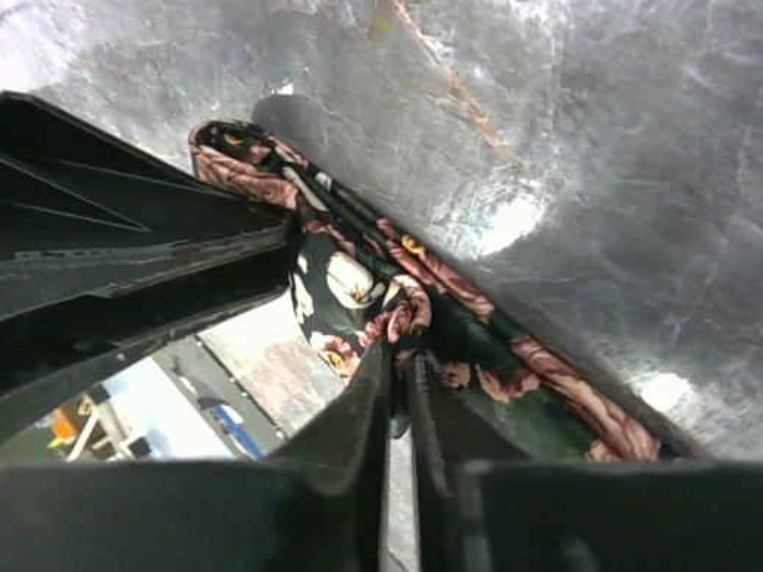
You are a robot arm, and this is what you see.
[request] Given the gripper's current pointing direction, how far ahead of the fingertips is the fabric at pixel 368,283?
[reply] about 0.010 meters
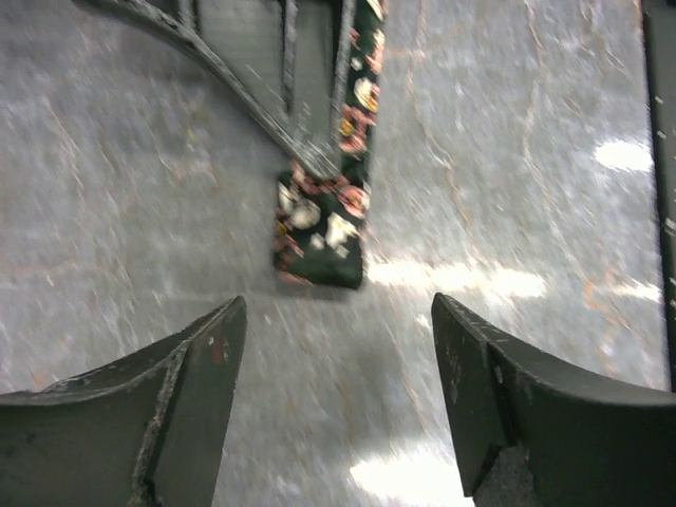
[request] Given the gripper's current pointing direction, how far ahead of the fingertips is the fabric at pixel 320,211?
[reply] about 0.050 meters
